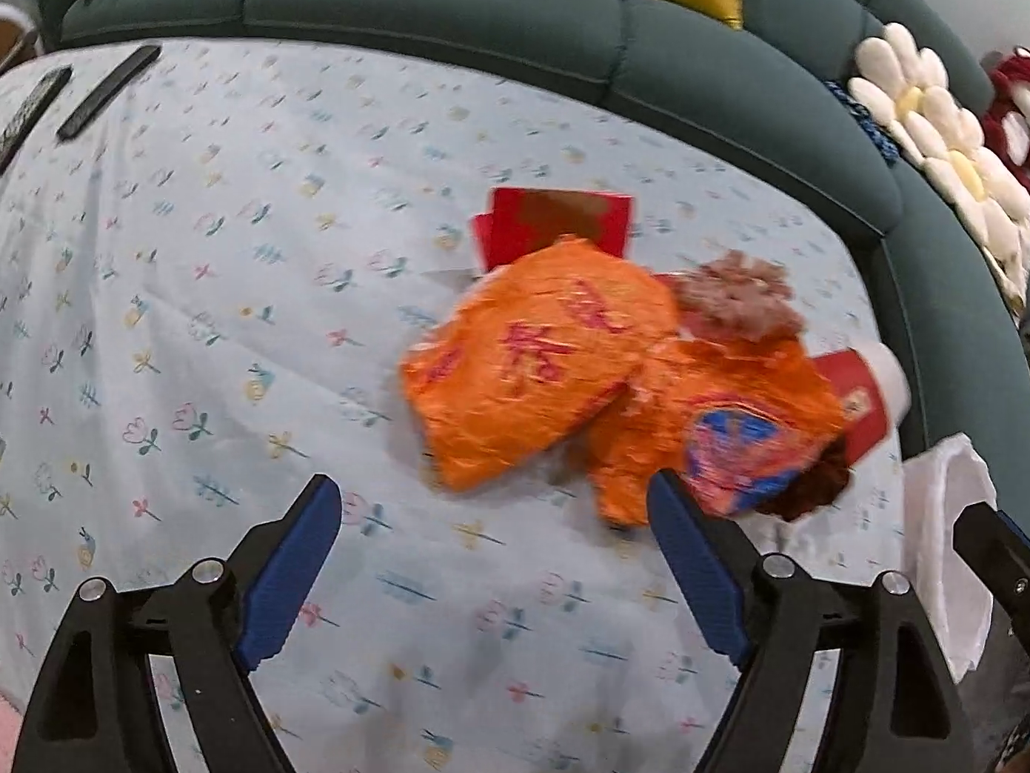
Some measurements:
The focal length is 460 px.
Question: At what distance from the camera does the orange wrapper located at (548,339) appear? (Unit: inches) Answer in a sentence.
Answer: From the lens, the orange wrapper located at (548,339) is about 7.8 in away.

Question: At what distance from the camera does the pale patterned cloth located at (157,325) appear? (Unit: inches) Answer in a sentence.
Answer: From the lens, the pale patterned cloth located at (157,325) is about 8.0 in away.

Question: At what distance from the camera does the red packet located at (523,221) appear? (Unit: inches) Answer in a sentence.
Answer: From the lens, the red packet located at (523,221) is about 9.4 in away.

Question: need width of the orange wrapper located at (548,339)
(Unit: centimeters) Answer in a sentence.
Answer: The true width of the orange wrapper located at (548,339) is 8.5 cm.

